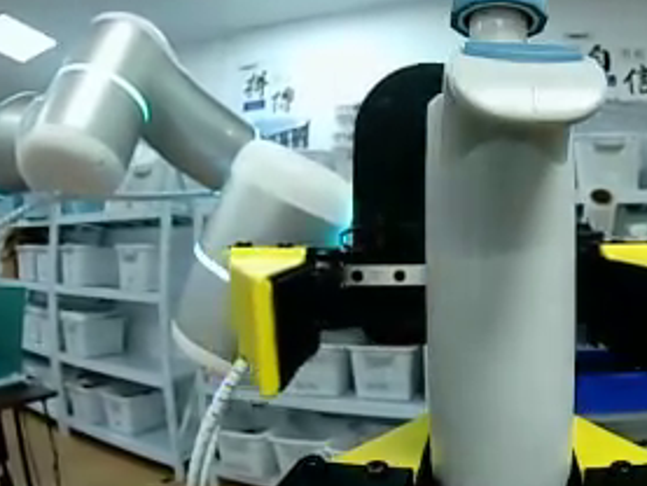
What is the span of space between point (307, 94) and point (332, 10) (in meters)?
0.556

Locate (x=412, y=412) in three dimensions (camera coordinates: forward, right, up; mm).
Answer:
(1896, 329, -683)

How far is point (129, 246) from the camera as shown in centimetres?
256.6

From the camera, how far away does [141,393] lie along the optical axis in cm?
282.3

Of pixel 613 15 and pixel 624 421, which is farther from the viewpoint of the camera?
pixel 613 15

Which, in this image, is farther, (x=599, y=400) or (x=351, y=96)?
(x=351, y=96)

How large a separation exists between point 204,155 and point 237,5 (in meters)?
2.632

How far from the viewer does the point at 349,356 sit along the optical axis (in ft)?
6.932

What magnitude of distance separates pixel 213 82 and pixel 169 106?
112.01 inches

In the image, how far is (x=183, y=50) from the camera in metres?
3.355

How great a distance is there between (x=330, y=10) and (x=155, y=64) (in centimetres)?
261.0

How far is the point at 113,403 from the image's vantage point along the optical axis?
2.736 meters

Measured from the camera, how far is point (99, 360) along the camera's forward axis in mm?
2762

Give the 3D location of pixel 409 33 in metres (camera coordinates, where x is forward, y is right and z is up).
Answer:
(2.576, 0.423, 1.171)

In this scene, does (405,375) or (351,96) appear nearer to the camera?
(405,375)

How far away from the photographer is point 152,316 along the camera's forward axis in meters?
3.138

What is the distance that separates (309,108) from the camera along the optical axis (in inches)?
110.18
